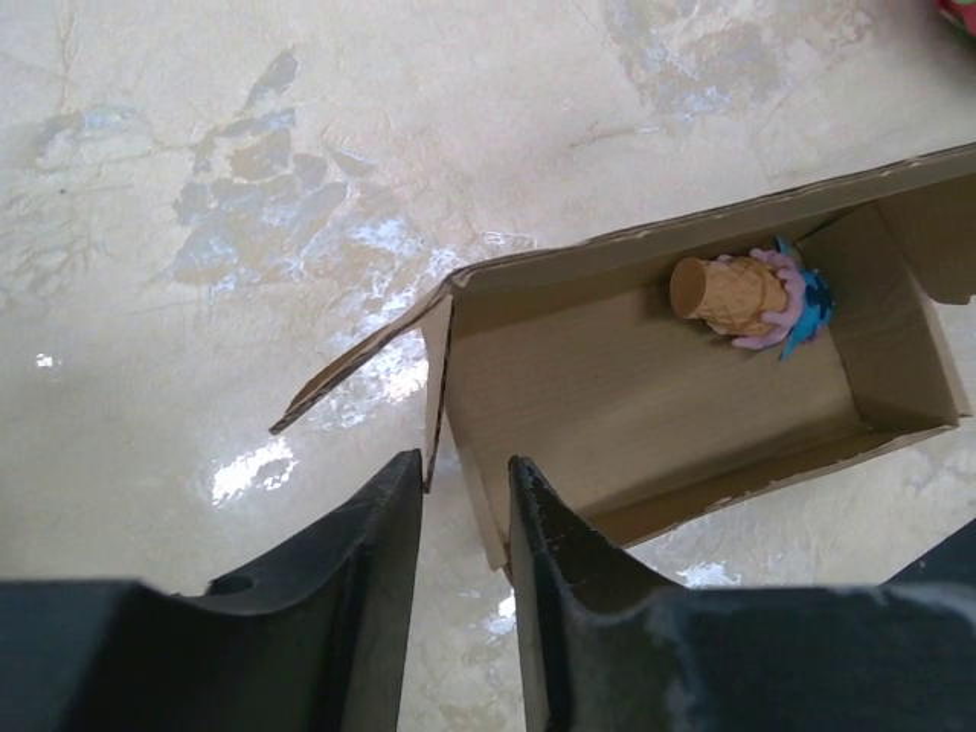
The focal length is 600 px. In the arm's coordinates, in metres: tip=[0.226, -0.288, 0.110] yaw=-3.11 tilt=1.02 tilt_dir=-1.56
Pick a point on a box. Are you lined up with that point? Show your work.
Box: pixel (568, 366)
Where the gripper would land if lowered straight down: (464, 473)
Gap right in the picture ≈ 0.043 m
Gap up in the picture ≈ 0.046 m
Picture right, in the arm's axes = (cos(yaw), sin(yaw)) = (cos(-3.11), sin(-3.11)) = (-1.000, -0.032)
Picture up, in the arm's axes = (-sin(yaw), cos(yaw)) = (0.032, -1.000)
Move = gap right × picture right + gap up × picture up = 0.043 × (-1.000, -0.032) + 0.046 × (0.032, -1.000) = (-0.042, -0.047) m
New position = tip + move = (0.226, -0.288) + (-0.042, -0.047) = (0.184, -0.335) m
Length of the move = √((-0.042)² + (-0.047)²) = 0.063 m
Lined up (within 0.02 m)? 0.063 ≥ 0.02, so no
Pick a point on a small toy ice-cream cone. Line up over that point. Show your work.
Small toy ice-cream cone: pixel (729, 290)
Where the gripper would land if lowered straight down: (464, 473)
Gap right in the picture ≈ 0.099 m
Gap up in the picture ≈ 0.068 m
Picture right, in the arm's axes = (cos(yaw), sin(yaw)) = (cos(-3.11), sin(-3.11)) = (-1.000, -0.032)
Picture up, in the arm's axes = (-sin(yaw), cos(yaw)) = (0.032, -1.000)
Move = gap right × picture right + gap up × picture up = 0.099 × (-1.000, -0.032) + 0.068 × (0.032, -1.000) = (-0.097, -0.071) m
New position = tip + move = (0.226, -0.288) + (-0.097, -0.071) = (0.129, -0.359) m
Length of the move = √((-0.097)² + (-0.071)²) = 0.120 m
Lined up before moving (within 0.02 m)? 0.120 ≥ 0.02, so no
